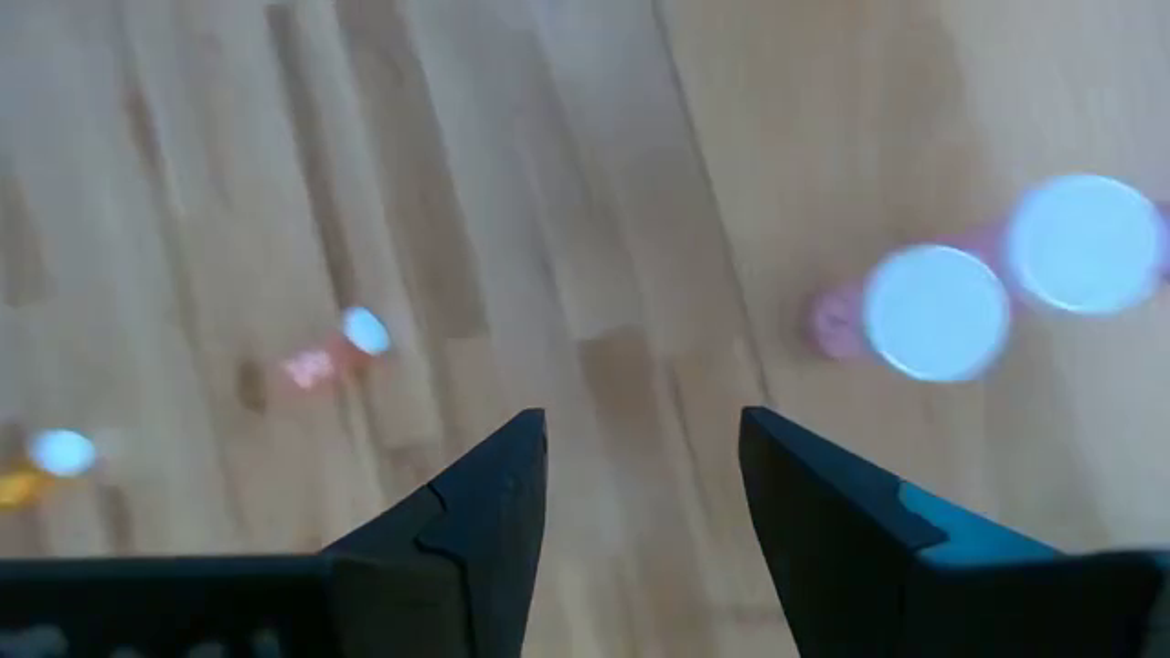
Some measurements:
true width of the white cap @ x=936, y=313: 4 cm
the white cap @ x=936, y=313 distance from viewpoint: 17 cm
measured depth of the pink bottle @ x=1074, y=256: 17 cm
